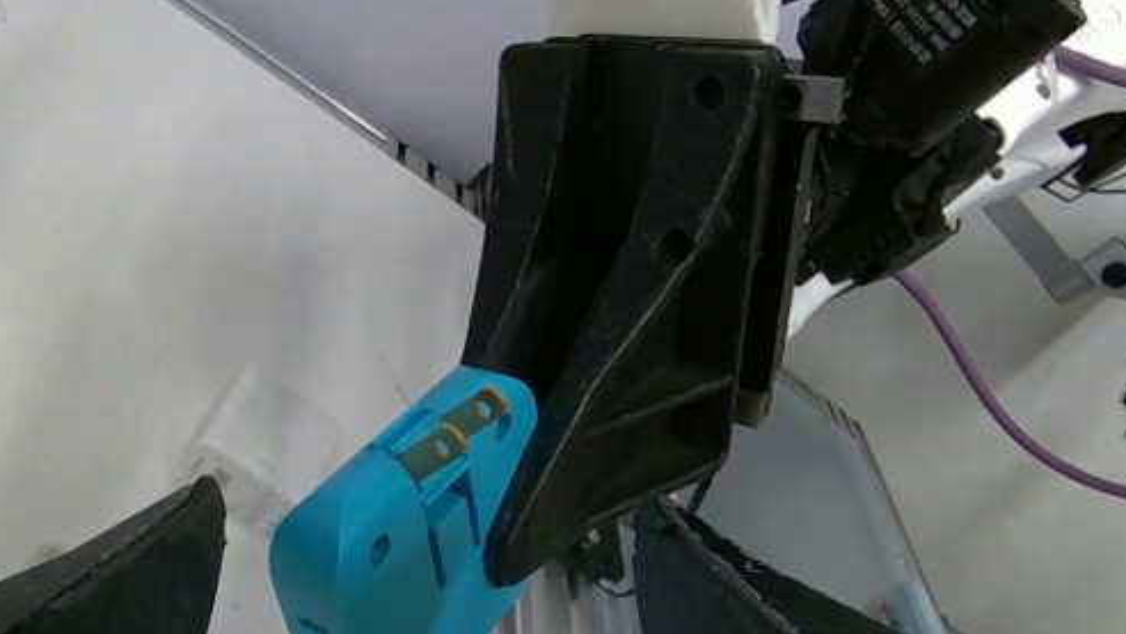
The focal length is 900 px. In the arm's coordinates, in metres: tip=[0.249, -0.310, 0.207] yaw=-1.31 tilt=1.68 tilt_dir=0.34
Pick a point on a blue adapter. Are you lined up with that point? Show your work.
Blue adapter: pixel (390, 603)
Where the gripper would land if lowered vertically: (398, 534)
Gap right in the image ≈ 0.006 m
Gap up in the image ≈ -0.006 m
Image right, in the arm's axes = (cos(yaw), sin(yaw)) = (cos(-1.31), sin(-1.31)) = (0.258, -0.966)
Image up, in the arm's axes = (-sin(yaw), cos(yaw)) = (0.966, 0.258)
Move = gap right · image right + gap up · image up = 0.006 · (0.258, -0.966) + (-0.006) · (0.966, 0.258) = (-0.004, -0.007) m
New position = tip + move = (0.249, -0.310) + (-0.004, -0.007) = (0.245, -0.317) m
Length of the move = √((-0.004)² + (-0.007)²) = 0.008 m
Lined up (within 0.02 m)? 0.008 < 0.02, so yes
